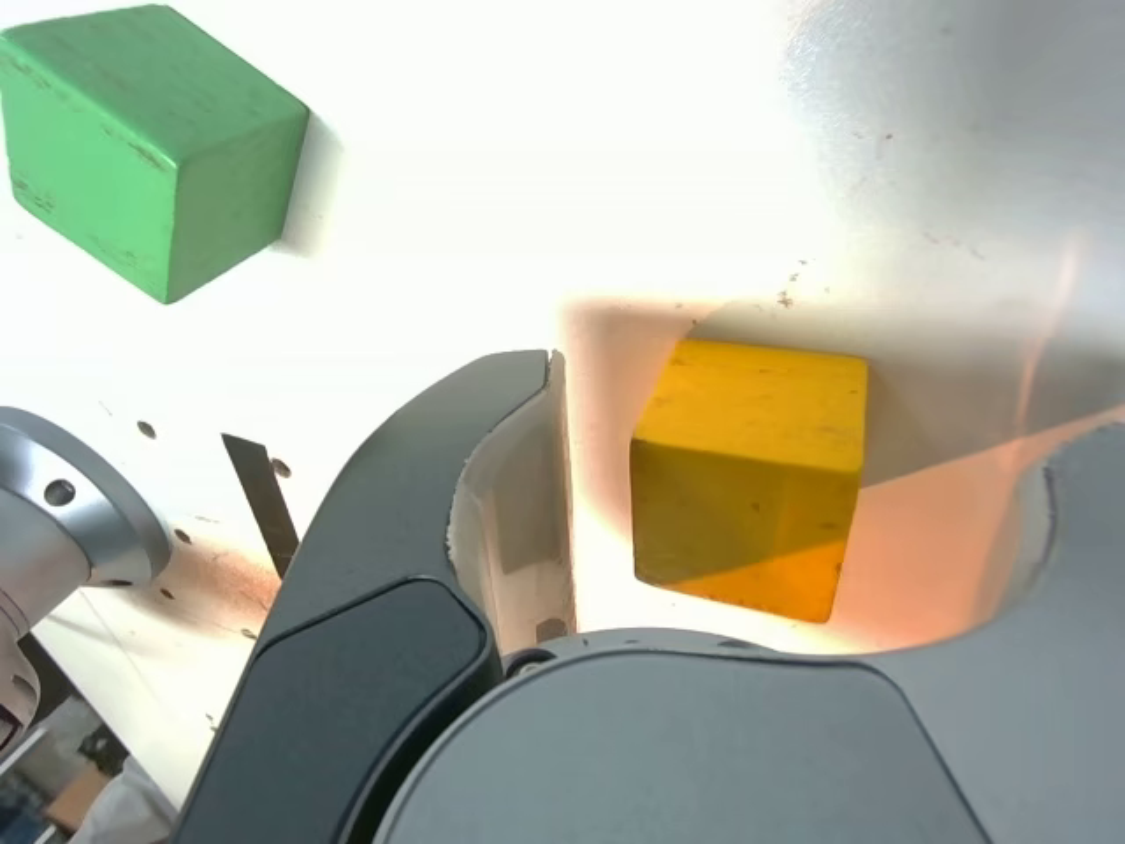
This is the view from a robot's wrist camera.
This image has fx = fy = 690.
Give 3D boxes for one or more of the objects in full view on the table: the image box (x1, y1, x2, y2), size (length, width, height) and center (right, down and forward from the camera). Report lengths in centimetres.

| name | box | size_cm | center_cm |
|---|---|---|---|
| yellow wooden block | [631, 339, 867, 622] | [3.7, 3.1, 4.8] | [3.7, 0.6, 13.5] |

